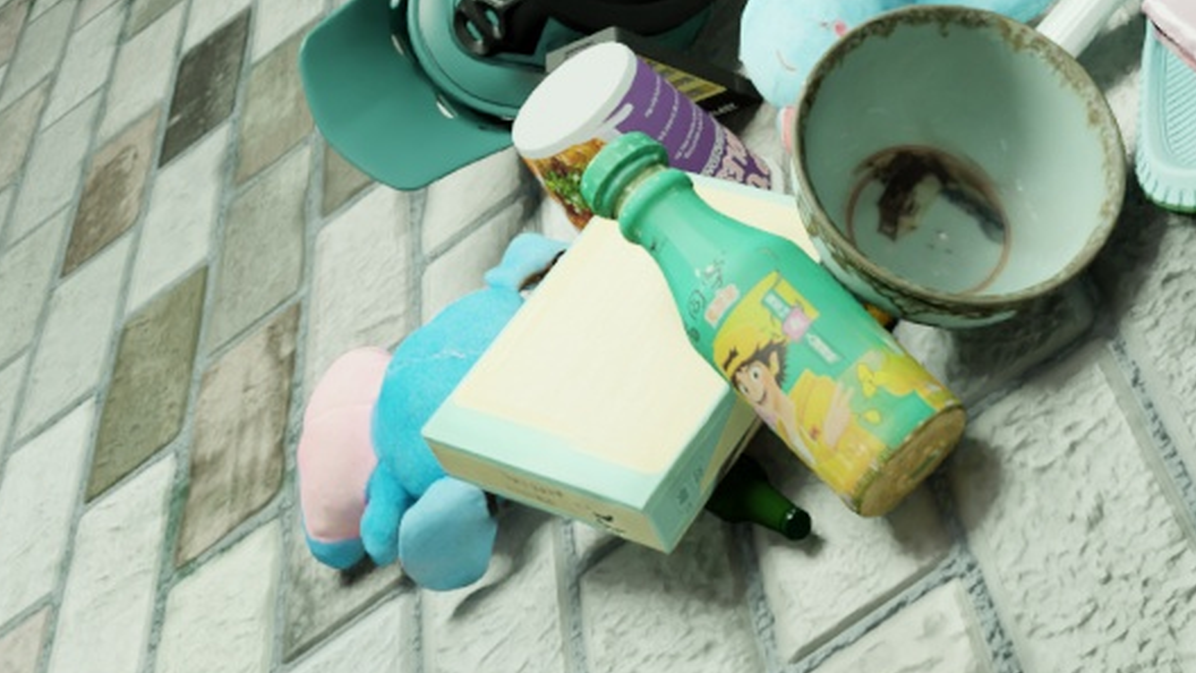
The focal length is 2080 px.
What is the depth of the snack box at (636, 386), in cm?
102.4
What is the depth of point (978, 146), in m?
0.942
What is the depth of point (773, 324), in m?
0.915
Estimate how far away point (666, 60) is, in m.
1.241
